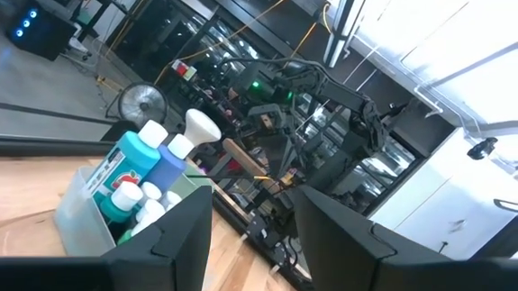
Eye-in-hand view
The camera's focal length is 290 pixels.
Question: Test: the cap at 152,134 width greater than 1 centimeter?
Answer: Yes.

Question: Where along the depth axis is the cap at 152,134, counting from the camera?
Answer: About 33.4 centimeters from the camera.

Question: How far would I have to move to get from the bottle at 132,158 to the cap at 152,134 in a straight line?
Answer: Looks like 3.4 centimeters.

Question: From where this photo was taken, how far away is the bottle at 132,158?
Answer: I'd say 32.3 centimeters.

